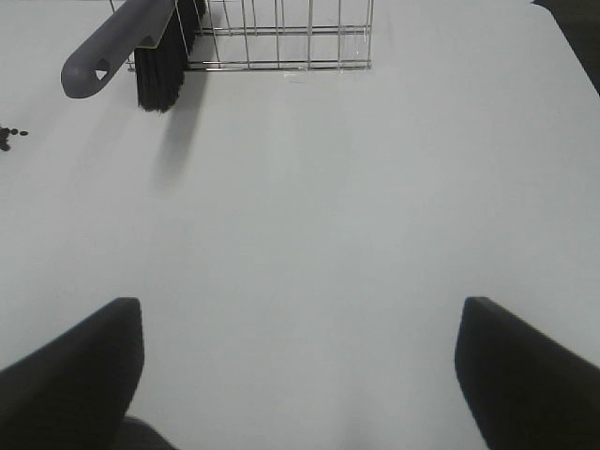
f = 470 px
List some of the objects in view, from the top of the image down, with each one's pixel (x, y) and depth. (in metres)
1. black bristle brush: [159, 34], 0.490 m
2. metal wire rack: [234, 35], 0.632 m

